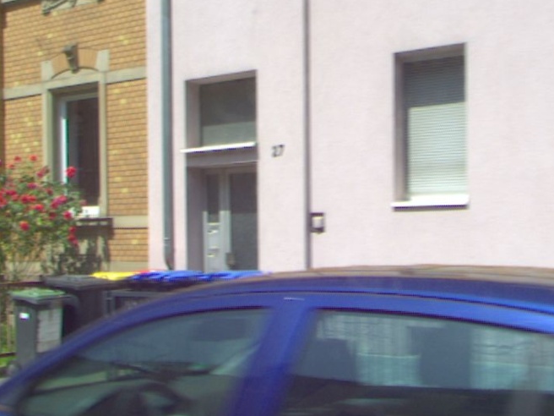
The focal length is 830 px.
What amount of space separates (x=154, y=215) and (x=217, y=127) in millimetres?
1412

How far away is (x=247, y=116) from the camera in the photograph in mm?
10719

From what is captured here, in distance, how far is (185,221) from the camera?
11.0 metres

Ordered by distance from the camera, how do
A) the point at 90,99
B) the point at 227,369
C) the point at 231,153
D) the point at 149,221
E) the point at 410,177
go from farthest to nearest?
the point at 90,99, the point at 149,221, the point at 231,153, the point at 410,177, the point at 227,369

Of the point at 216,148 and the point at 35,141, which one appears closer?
the point at 216,148

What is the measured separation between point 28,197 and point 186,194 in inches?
79.4

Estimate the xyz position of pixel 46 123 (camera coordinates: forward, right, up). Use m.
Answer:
(12.72, -3.45, 1.22)

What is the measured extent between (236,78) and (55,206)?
275cm

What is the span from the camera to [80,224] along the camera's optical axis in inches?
477

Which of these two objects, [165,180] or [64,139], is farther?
[64,139]

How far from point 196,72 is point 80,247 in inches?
123

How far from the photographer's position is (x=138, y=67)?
11667 mm

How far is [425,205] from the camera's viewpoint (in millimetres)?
9067

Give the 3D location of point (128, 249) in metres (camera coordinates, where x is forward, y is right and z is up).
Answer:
(11.70, -2.07, -0.56)

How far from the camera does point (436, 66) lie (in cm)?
941

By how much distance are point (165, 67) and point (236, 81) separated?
1046 millimetres

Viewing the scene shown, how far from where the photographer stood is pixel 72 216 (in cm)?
1021

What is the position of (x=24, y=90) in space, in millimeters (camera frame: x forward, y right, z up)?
(13034, -3856, 1712)

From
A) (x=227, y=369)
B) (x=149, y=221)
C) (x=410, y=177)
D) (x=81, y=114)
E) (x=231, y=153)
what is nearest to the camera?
(x=227, y=369)

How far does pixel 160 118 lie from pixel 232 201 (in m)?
1.49

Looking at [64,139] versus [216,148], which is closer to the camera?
[216,148]

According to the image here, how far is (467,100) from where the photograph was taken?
30.0 ft

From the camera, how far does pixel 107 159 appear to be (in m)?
11.9
